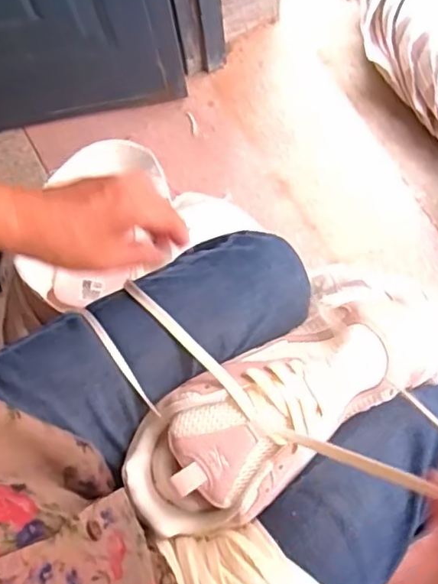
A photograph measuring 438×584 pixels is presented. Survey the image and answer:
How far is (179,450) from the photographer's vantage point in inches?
16.22

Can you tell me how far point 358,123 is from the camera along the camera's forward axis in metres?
1.030

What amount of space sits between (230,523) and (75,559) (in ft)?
0.460

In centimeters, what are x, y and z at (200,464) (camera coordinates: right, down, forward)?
(-1.2, 11.9, 40.9)

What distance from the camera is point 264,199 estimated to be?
971 mm

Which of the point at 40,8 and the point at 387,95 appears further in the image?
the point at 387,95

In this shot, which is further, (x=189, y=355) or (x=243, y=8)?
(x=243, y=8)

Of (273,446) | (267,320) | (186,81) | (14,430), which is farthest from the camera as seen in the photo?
(186,81)

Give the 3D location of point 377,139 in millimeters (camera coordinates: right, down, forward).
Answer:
(279, -269, 1024)

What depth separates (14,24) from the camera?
79.7cm

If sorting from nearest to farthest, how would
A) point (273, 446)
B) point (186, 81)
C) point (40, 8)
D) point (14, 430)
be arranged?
1. point (14, 430)
2. point (273, 446)
3. point (40, 8)
4. point (186, 81)

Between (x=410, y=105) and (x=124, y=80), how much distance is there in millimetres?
477

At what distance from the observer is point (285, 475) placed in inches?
16.99

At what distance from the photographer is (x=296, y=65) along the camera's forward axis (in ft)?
3.446

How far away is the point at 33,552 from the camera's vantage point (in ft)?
0.956

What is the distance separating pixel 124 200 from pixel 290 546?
0.866 ft

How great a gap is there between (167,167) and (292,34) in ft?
1.133

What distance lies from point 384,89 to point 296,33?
0.192 metres

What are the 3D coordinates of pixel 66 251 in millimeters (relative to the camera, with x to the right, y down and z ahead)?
(-97, -26, 385)

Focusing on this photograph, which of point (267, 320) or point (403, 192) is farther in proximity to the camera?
point (403, 192)

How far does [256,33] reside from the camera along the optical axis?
1061 mm

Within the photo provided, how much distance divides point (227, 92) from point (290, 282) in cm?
66.0

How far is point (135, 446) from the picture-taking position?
44.3cm
